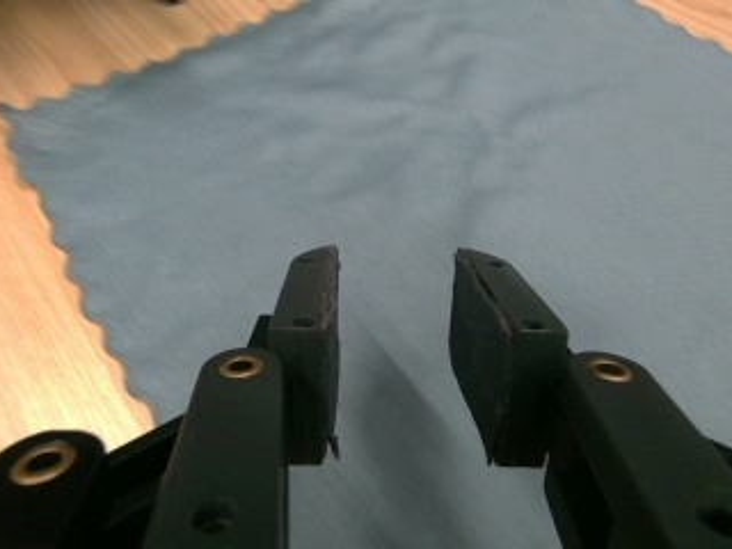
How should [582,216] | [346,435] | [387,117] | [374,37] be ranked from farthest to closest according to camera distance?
[374,37]
[387,117]
[582,216]
[346,435]

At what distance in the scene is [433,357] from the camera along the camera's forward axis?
12.9cm

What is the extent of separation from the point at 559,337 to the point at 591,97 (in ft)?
0.48

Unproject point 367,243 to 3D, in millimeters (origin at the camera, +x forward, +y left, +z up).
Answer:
(148, 0, 9)

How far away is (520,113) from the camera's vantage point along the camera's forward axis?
17.8cm

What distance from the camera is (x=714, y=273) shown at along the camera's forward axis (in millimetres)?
145

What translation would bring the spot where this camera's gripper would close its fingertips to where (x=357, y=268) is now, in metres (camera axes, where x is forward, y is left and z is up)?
(0.031, 0.009, 0.008)

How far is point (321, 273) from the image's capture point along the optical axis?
0.09 m

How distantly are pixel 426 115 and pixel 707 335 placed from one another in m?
0.11

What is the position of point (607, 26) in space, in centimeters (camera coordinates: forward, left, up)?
(20.7, -10.0, 10.3)

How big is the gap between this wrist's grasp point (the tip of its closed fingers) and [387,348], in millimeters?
22

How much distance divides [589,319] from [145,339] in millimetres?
120

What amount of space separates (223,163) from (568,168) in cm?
11.4

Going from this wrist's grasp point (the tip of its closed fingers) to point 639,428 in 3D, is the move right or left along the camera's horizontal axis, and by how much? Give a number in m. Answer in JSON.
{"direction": "right", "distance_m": 0.025}

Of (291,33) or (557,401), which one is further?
(291,33)

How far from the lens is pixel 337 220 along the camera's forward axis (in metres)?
0.15

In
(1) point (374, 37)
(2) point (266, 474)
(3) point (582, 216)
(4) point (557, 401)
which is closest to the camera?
(2) point (266, 474)

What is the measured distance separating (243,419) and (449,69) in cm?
16.9

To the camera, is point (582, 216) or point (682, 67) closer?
point (582, 216)

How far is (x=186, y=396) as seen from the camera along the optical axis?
123mm

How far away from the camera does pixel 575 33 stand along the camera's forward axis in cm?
20.4

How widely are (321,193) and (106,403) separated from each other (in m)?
0.09

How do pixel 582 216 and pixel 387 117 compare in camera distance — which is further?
pixel 387 117

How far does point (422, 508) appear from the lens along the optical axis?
0.11 metres

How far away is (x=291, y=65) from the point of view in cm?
18.9

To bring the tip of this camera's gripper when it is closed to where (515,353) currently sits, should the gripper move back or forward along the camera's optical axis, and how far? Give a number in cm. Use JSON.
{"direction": "back", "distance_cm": 4.0}

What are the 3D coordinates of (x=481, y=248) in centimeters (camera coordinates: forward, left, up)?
(14.8, -3.4, 0.8)
